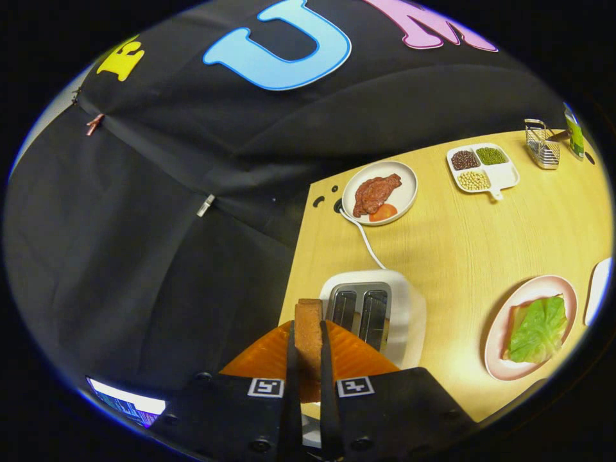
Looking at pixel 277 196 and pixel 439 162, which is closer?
pixel 439 162

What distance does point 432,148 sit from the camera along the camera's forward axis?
1.563 ft

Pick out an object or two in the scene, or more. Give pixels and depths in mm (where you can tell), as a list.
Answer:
- toaster (402, 308): 192 mm
- plate (496, 333)
- bread slice (308, 333): 115 mm
- greens (538, 327)

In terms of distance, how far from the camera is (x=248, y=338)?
71.9 cm

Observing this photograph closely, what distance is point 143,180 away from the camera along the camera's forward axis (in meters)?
0.588

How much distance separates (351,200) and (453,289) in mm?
361

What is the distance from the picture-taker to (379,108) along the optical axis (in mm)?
437

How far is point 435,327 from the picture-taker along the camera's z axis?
0.902ft

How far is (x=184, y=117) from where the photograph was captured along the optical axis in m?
0.494

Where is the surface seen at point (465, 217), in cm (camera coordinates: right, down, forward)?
(31.7, -3.6, 33.8)

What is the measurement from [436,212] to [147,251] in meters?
0.843

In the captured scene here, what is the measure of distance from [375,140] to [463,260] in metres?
0.447

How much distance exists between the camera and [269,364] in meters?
0.082

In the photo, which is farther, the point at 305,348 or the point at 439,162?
the point at 439,162

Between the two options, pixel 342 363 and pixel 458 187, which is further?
pixel 458 187

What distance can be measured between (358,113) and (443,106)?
241 millimetres

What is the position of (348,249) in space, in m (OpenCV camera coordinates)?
(0.097, 0.052, 0.499)

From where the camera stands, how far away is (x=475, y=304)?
0.247 m
